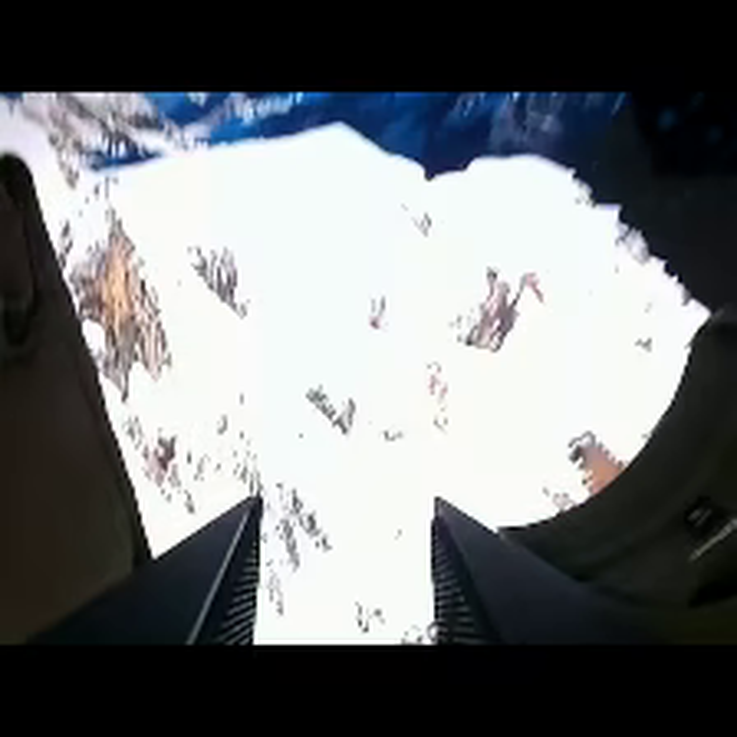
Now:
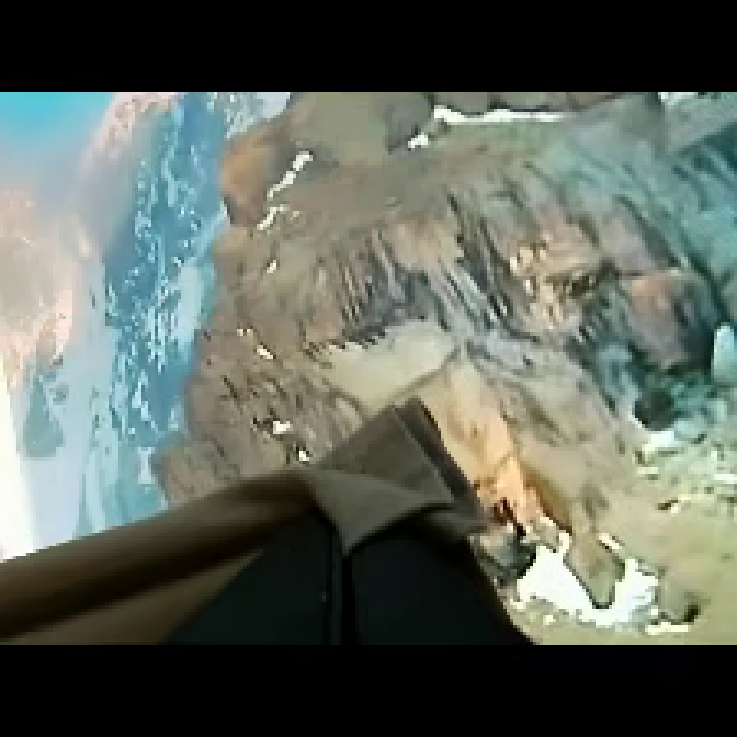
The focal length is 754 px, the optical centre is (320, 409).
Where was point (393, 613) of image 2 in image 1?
on the gripper
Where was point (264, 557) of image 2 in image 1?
on the gripper
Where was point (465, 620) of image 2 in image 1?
on the gripper
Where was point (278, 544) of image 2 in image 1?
on the gripper
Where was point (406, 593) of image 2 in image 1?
on the gripper
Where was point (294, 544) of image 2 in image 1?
on the gripper
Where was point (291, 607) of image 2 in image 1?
on the gripper
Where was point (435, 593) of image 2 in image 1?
on the gripper
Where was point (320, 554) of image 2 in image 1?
on the gripper
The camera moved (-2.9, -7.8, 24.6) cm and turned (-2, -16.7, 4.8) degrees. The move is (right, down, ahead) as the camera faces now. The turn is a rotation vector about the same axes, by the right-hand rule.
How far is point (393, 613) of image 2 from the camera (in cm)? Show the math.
In image 1: it moves with the camera, so can't triangulate
Estimated depth ≈ 11.1 cm
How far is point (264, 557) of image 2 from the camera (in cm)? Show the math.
In image 1: it moves with the camera, so can't triangulate
Estimated depth ≈ 13.1 cm
